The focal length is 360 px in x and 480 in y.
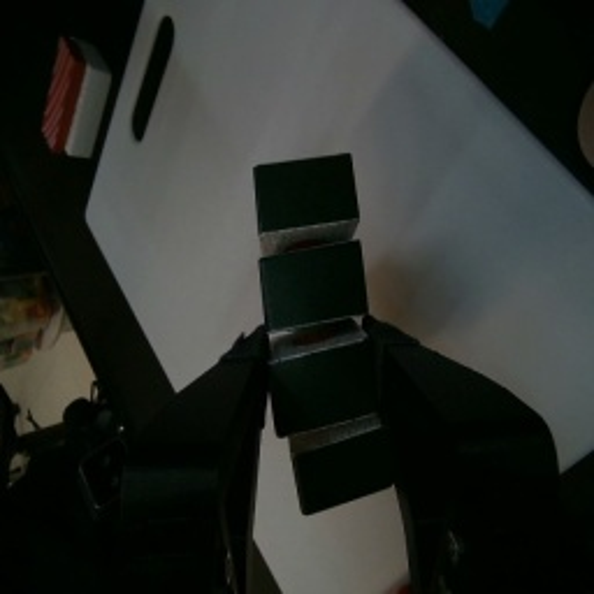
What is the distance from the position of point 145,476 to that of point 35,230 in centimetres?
47.0

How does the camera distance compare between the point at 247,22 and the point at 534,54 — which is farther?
the point at 247,22

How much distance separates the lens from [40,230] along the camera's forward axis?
1.395 feet

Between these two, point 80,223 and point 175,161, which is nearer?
point 175,161

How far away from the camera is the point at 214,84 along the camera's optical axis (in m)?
0.257

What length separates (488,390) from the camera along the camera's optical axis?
0.085 meters

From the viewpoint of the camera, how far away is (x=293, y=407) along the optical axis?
0.373 feet

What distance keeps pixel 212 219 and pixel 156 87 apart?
99 mm

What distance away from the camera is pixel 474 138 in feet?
0.565

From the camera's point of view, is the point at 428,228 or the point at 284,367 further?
the point at 428,228

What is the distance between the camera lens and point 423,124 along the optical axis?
7.25 inches

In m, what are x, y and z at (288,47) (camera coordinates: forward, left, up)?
(0.221, 0.006, 0.115)

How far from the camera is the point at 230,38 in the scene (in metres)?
0.245

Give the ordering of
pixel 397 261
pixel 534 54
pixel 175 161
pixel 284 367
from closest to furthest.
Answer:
pixel 284 367
pixel 534 54
pixel 397 261
pixel 175 161

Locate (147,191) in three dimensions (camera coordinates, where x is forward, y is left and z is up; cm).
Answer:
(30.9, 13.0, 6.8)

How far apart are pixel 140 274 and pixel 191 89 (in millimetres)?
133

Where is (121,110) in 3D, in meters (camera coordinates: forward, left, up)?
(0.317, 0.157, 0.124)

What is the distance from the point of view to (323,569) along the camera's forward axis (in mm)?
250

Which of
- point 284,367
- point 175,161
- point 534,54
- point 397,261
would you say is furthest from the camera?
point 175,161

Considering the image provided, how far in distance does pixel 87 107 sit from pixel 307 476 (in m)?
0.334

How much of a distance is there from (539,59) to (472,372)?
0.126m

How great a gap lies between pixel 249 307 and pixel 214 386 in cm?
16.5

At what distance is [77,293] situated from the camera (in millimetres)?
394
